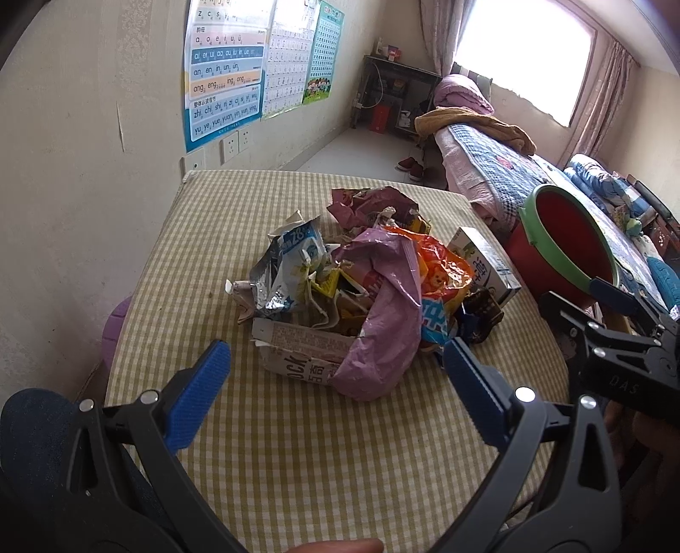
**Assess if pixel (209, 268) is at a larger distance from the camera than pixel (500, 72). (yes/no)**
no

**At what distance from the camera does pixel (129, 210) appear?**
457 millimeters or so.

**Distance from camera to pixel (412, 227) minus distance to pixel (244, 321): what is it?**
Around 85 millimeters deeper.

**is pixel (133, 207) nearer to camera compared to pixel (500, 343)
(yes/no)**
no

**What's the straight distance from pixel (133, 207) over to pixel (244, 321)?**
My estimate is 498 millimeters.

